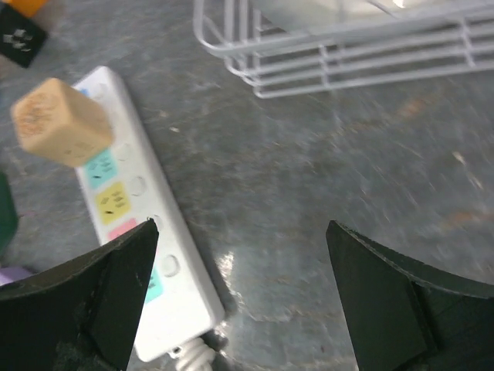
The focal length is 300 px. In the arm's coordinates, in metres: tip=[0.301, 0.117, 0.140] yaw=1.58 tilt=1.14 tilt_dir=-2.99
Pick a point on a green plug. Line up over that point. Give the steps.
Green plug: at (11, 224)
Going straight down, the gripper lands at: (285, 243)
Error right in the picture ≈ -0.162 m
Error up in the picture ≈ 0.008 m
Picture right, in the arm's axes = (cos(yaw), sin(yaw)) = (cos(1.58), sin(1.58)) = (-0.009, 1.000)
Picture up, in the arm's axes = (-sin(yaw), cos(yaw)) = (-1.000, -0.009)
Move = error right × picture right + error up × picture up = -0.162 × (-0.009, 1.000) + 0.008 × (-1.000, -0.009) = (-0.007, -0.162) m
Target = tip + move = (0.301, 0.117) + (-0.007, -0.162) = (0.294, -0.045) m
Distance to move = √((-0.007)² + (-0.162)²) = 0.162 m
Already lined up (within 0.02 m)? 0.162 ≥ 0.02, so no
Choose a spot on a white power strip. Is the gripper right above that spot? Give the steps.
White power strip: at (126, 189)
Going straight down, the gripper lands at: (285, 243)
Error right in the picture ≈ -0.149 m
Error up in the picture ≈ 0.052 m
Picture right, in the arm's axes = (cos(yaw), sin(yaw)) = (cos(1.58), sin(1.58)) = (-0.009, 1.000)
Picture up, in the arm's axes = (-sin(yaw), cos(yaw)) = (-1.000, -0.009)
Move = error right × picture right + error up × picture up = -0.149 × (-0.009, 1.000) + 0.052 × (-1.000, -0.009) = (-0.051, -0.149) m
Target = tip + move = (0.301, 0.117) + (-0.051, -0.149) = (0.250, -0.032) m
Distance to move = √((-0.051)² + (-0.149)²) = 0.157 m
Lined up (within 0.02 m)? 0.157 ≥ 0.02, so no
